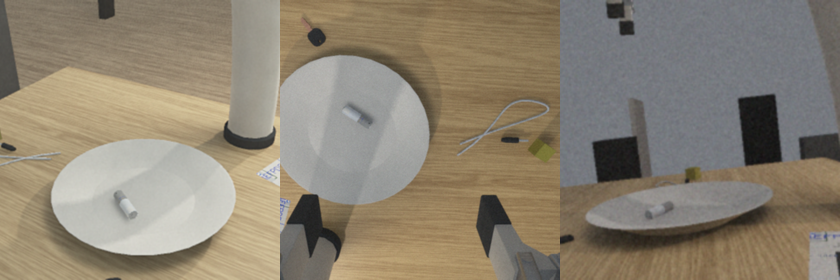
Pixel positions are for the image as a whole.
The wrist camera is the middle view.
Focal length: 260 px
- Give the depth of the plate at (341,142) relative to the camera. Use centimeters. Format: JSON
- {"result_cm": 43.7}
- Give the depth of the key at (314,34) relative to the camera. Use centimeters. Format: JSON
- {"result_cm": 37.2}
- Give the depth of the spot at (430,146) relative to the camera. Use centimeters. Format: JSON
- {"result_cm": 45.6}
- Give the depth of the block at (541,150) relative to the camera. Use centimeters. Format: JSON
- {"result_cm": 44.4}
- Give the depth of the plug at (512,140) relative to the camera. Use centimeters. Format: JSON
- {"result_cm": 45.1}
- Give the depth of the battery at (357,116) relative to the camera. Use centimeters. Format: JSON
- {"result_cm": 40.8}
